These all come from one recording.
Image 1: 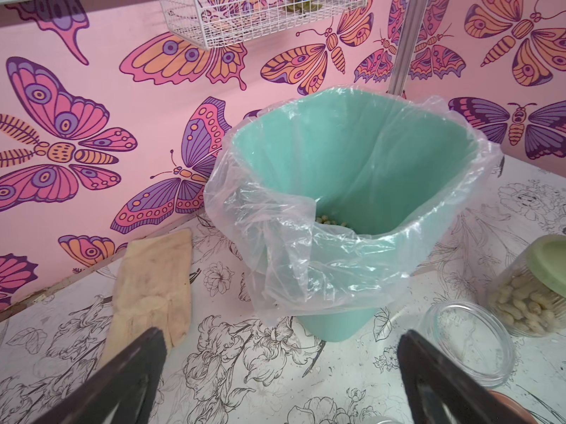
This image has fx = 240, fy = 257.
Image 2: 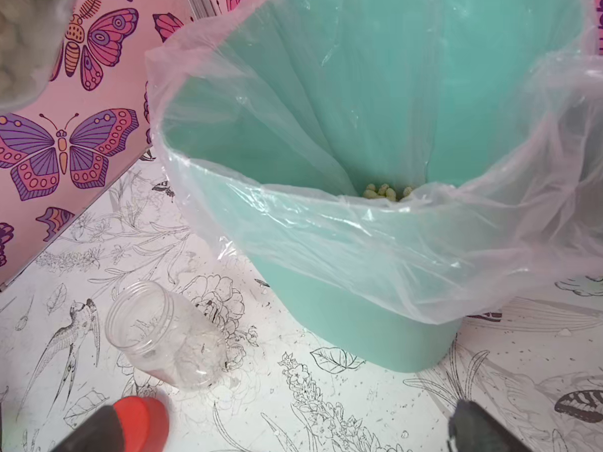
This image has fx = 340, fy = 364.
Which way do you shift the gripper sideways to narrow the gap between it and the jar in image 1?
right
